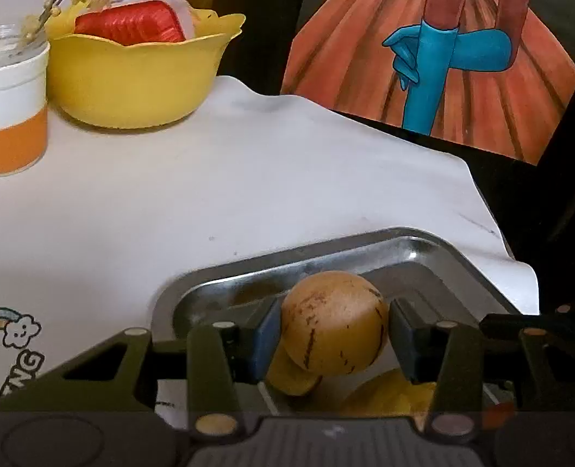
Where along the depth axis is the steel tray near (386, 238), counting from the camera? 267 mm
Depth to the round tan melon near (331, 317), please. 149 mm
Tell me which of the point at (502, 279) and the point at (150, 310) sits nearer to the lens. The point at (150, 310)
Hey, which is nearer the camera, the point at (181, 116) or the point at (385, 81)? The point at (181, 116)
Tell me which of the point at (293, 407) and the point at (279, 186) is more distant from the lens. The point at (279, 186)
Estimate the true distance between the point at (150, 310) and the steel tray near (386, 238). 158 mm
